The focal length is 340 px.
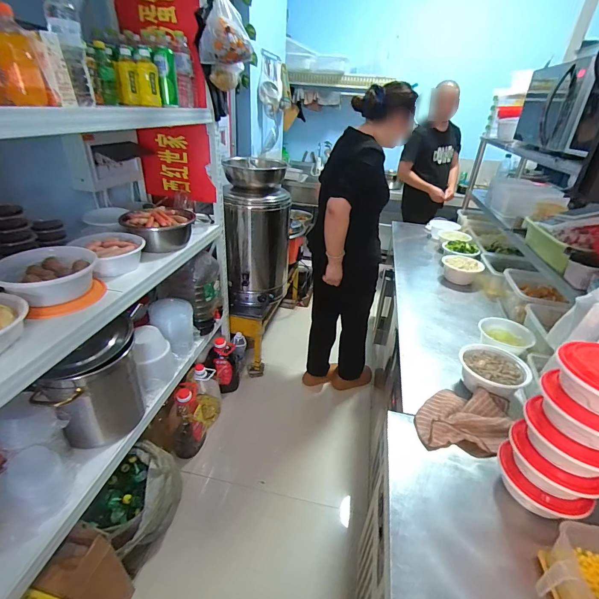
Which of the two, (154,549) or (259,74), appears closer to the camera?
(154,549)

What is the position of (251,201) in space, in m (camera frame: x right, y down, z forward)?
(-0.262, -0.541, 1.874)

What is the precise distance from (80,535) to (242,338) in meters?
1.189

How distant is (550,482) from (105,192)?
1.666m

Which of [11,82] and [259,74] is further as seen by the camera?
[259,74]

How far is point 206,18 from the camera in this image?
1197mm

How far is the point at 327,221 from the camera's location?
4.676 ft

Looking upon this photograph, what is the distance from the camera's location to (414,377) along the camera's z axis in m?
1.046

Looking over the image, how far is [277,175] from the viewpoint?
1.876 metres

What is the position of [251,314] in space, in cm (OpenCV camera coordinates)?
(-29.8, 9.2, 213.8)

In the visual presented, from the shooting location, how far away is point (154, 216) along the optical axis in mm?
1276

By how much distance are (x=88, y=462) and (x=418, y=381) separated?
1.097 m

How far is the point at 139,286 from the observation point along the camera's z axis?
1157 millimetres

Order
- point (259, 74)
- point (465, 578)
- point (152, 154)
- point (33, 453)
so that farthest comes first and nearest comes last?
point (259, 74) > point (152, 154) > point (33, 453) > point (465, 578)

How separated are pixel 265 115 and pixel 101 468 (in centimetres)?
249.9

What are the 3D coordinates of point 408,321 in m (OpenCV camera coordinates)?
(0.416, 0.082, 1.301)

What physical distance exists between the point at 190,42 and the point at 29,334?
1147 millimetres

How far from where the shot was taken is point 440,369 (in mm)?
1083

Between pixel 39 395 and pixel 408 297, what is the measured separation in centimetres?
140.9

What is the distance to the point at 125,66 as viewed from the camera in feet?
3.470

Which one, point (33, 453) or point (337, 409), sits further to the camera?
point (337, 409)

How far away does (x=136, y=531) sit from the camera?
1.229m

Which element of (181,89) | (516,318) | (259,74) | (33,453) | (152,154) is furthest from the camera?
(259,74)
